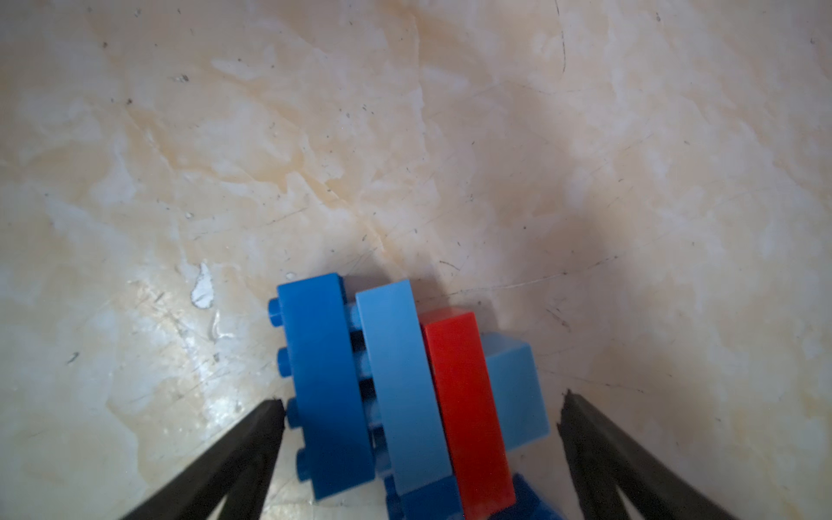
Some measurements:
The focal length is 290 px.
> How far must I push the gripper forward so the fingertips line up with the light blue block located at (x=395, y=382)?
About 7 mm.
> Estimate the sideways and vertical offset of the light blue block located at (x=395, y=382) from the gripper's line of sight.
Left by 8 mm and up by 9 mm.
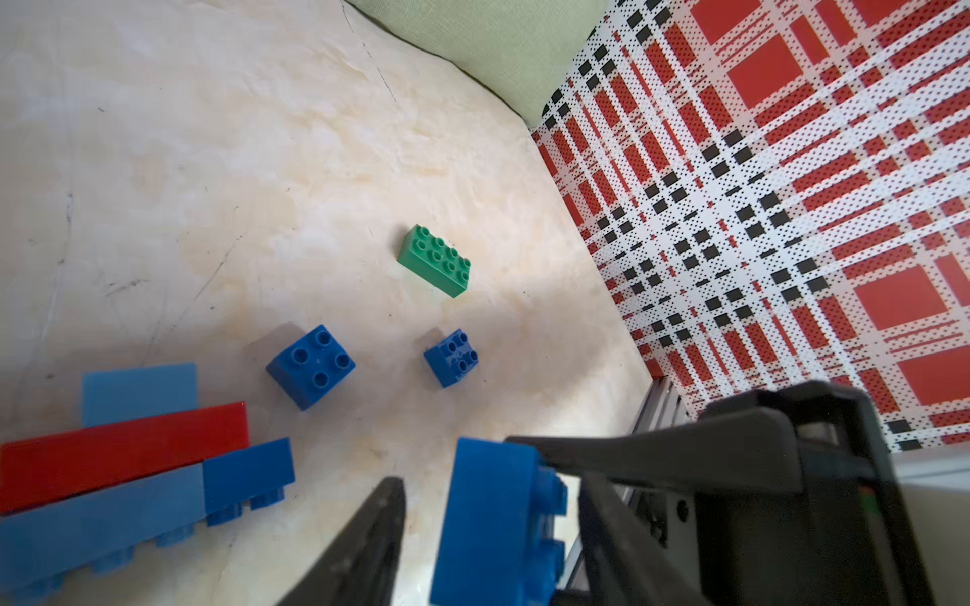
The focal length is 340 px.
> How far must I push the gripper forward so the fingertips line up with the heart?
About 20 mm.
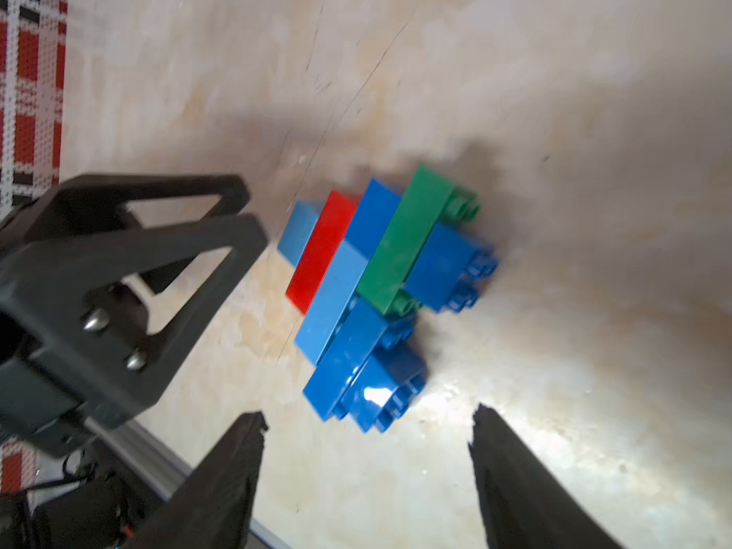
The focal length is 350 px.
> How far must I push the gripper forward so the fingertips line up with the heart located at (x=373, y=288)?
About 80 mm.
